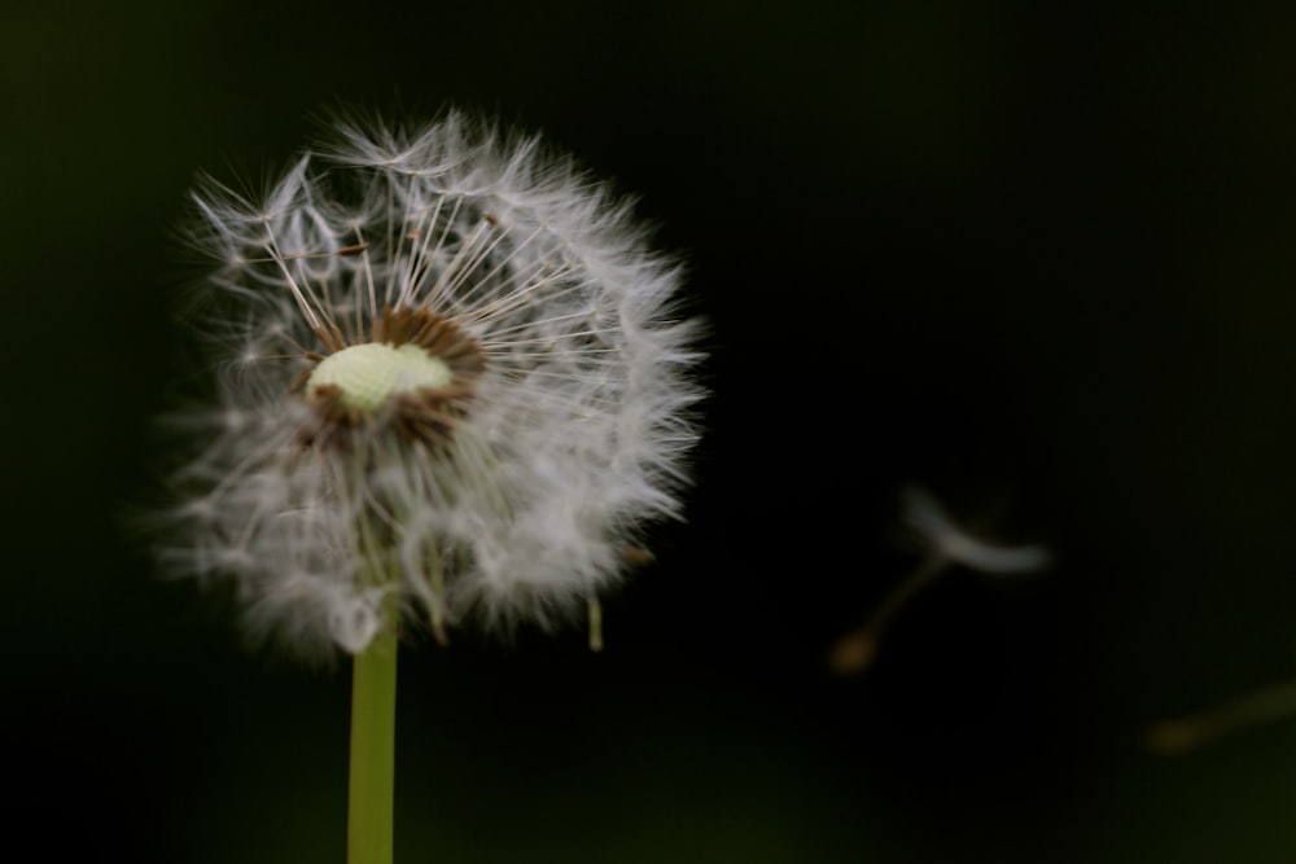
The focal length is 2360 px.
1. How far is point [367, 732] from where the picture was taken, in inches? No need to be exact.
Point [367, 732] sits about 6 inches away.
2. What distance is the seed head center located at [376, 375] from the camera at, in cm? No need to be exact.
The depth is 17 centimeters.
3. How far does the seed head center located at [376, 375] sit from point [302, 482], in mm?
~11 millimeters
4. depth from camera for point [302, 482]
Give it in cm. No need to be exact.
It's about 17 centimeters away.
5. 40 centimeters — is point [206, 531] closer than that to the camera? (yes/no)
yes
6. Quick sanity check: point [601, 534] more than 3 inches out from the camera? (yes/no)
yes
